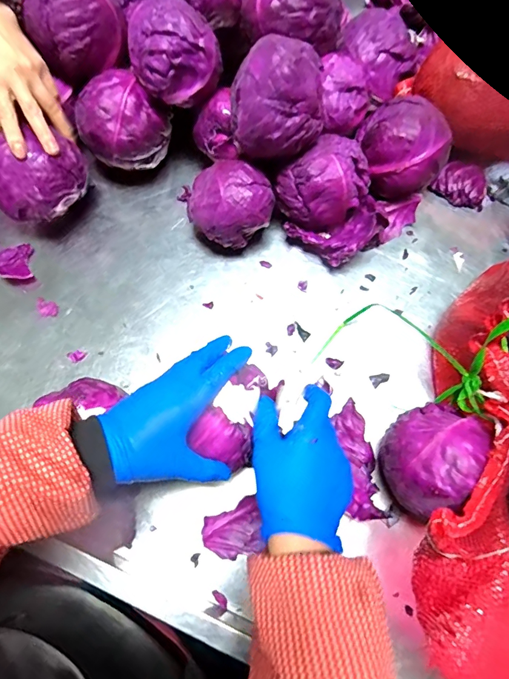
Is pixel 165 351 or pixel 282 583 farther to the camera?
pixel 165 351

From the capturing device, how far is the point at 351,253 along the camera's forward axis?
50.0cm

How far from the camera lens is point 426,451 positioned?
1.207 feet

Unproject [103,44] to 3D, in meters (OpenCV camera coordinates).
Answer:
(-0.177, -0.346, 0.491)

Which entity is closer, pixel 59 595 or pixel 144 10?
pixel 59 595

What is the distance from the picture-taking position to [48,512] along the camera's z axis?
290 mm

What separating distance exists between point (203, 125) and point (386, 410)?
0.399 metres

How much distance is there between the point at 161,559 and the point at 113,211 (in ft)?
1.440

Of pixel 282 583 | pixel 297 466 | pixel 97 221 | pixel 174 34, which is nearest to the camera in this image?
pixel 282 583

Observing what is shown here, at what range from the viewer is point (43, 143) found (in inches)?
18.39

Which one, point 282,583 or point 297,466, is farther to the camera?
point 297,466

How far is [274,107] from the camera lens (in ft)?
1.355

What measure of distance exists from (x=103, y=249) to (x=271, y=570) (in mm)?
446

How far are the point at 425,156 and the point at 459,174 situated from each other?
0.327 ft

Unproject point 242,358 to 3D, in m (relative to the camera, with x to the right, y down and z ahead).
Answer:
(-0.012, 0.018, 0.402)

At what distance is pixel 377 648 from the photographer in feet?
0.850

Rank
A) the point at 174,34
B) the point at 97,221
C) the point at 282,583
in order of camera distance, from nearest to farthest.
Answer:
the point at 282,583, the point at 174,34, the point at 97,221

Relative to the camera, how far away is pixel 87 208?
0.579 meters

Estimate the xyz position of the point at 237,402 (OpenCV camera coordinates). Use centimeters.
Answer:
(-1.5, 5.7, 37.9)

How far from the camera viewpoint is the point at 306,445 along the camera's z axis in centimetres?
34.0

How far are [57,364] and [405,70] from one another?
1.852 feet

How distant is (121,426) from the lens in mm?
343

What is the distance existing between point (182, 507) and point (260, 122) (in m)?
0.417
